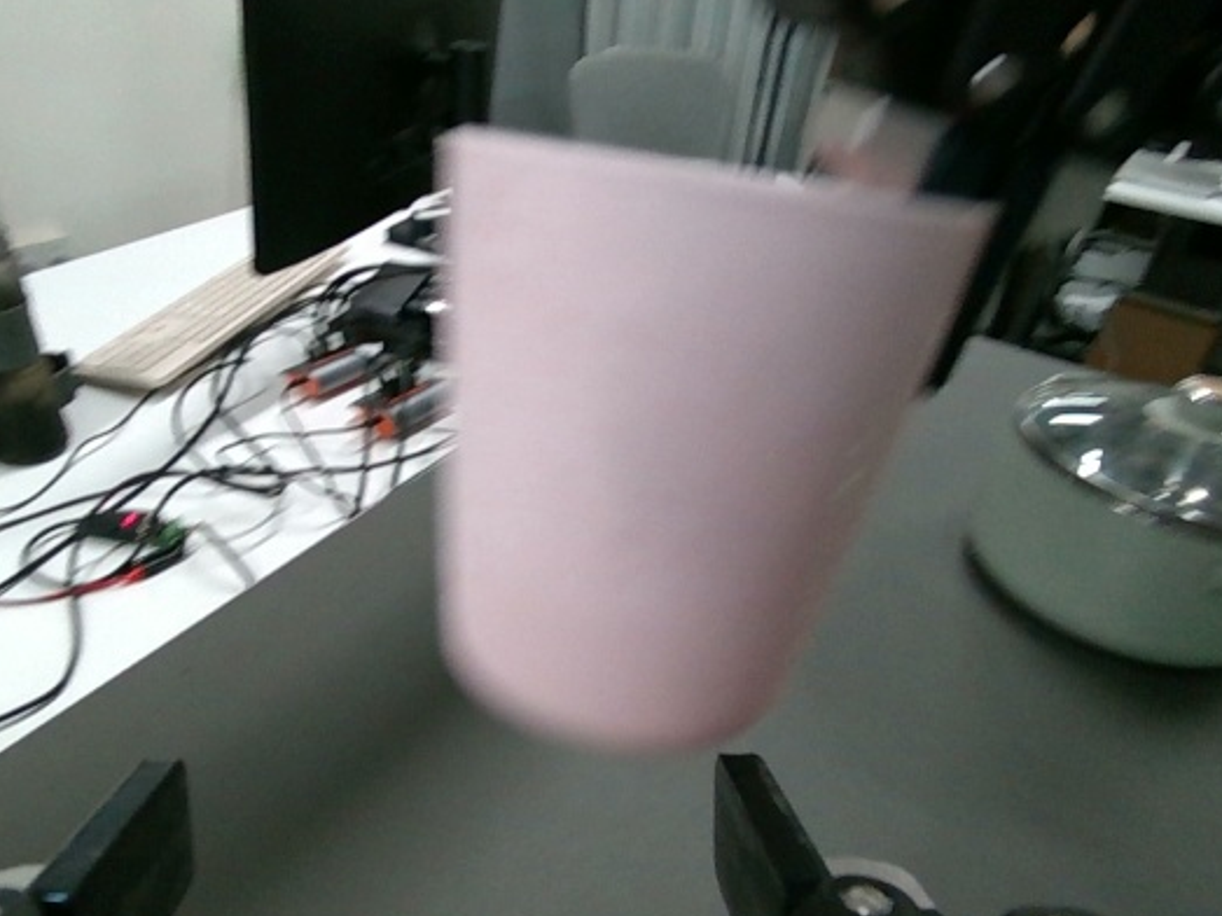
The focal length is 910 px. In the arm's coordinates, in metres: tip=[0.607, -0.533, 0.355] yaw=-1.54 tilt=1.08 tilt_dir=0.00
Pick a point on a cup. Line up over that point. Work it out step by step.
Cup: pixel (683, 426)
Where the gripper would land: below the image
Offset right in the image ~ 0.036 m
Offset up in the image ~ 0.025 m
Image right, in the arm's axes = (cos(yaw), sin(yaw)) = (cos(-1.54), sin(-1.54)) = (0.031, -1.000)
Image up, in the arm's axes = (-sin(yaw), cos(yaw)) = (1.000, 0.031)
Move = offset right * image right + offset up * image up = 0.036 * (0.031, -1.000) + 0.025 * (1.000, 0.031) = (0.026, -0.035) m
New position = tip + move = (0.607, -0.533) + (0.026, -0.035) = (0.633, -0.568) m
Distance to move = sqrt(0.026**2 + (-0.035)**2) = 0.044 m
Lined up already (within 0.02 m)? 0.044 >= 0.02, so no
